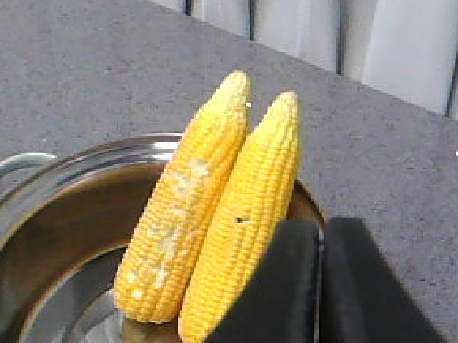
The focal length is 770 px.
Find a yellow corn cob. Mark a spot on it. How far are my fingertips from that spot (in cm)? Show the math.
Where the fingertips would meet: at (320, 273), depth ≈ 12.0 cm
Yellow corn cob: at (157, 264), depth ≈ 52.4 cm
Forward = object depth - fingertip depth = 52.4 - 12.0 = 40.4 cm
Right of the fingertips ≈ -11.0 cm
Down from the fingertips ≈ 9.5 cm
Total distance = sqrt(forward^2 + right^2 + down^2) = sqrt(40.4^2 + (-11.0)^2 + 9.5^2) = 42.9 cm
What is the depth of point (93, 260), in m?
0.581
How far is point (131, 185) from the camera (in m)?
0.576
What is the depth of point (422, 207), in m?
0.720
